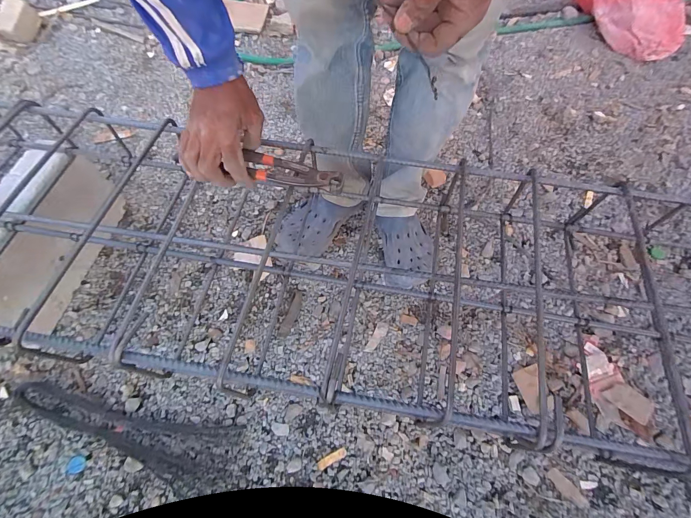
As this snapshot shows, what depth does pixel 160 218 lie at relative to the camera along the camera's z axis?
78.8 centimetres

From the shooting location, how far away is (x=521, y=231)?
2.519ft

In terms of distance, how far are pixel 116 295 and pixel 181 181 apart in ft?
1.02

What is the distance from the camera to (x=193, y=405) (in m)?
0.61

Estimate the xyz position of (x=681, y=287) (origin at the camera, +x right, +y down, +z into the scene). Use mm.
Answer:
(733, 63, 715)

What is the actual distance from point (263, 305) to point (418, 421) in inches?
15.91

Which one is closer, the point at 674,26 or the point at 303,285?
the point at 303,285

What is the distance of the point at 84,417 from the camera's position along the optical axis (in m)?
0.59

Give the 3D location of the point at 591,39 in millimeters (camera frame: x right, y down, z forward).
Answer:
(802, -717, 1069)

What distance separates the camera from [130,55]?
3.549 ft

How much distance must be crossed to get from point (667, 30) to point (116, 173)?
168.7cm

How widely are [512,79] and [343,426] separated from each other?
1066 mm

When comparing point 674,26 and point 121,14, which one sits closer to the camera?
point 674,26

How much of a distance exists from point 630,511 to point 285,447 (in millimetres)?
594

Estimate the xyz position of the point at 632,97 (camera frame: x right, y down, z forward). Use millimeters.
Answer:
(840, -472, 959)

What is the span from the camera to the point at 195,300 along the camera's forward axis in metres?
0.69

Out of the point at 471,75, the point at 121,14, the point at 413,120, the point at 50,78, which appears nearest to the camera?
the point at 471,75

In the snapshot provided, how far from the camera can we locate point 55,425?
0.58 m

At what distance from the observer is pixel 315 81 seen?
531 millimetres

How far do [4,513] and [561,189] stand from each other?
1.27 meters

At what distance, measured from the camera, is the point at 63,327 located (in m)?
0.66

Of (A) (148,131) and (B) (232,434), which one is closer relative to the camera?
(B) (232,434)

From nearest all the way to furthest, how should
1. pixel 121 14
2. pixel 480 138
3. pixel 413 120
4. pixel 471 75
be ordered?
pixel 471 75
pixel 413 120
pixel 480 138
pixel 121 14
